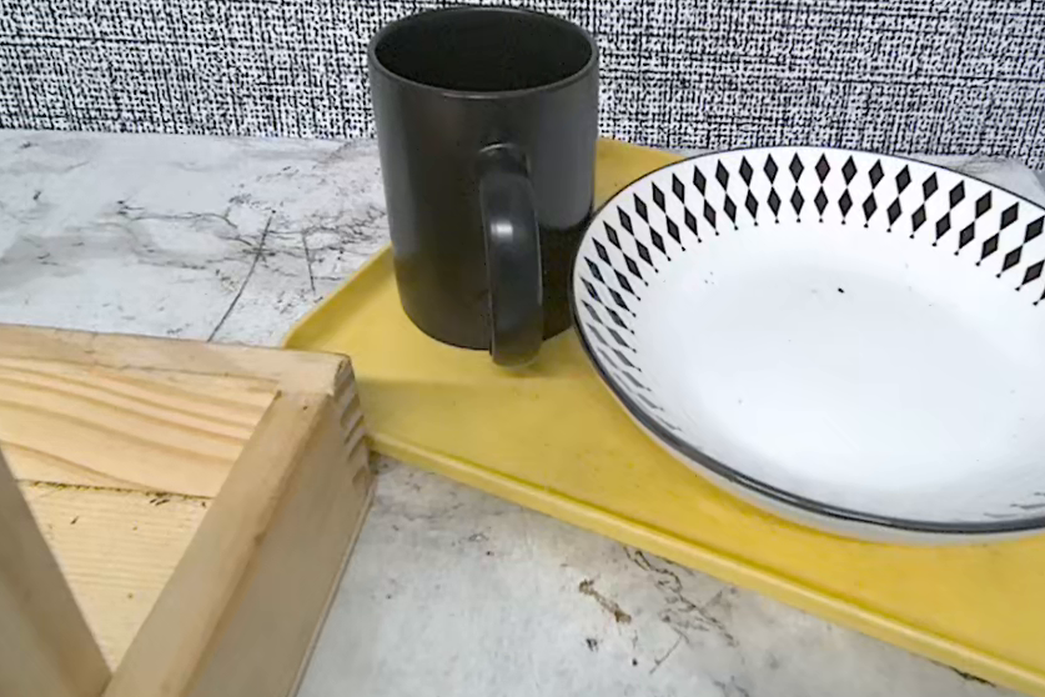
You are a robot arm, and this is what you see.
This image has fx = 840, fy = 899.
- The black cup — how long is it?
- 4.7 inches
- How wide do my fingers need to spread to hold the black cup?
- 2.7 inches
- What's the camera depth reading for the black cup?
- 12.5 inches
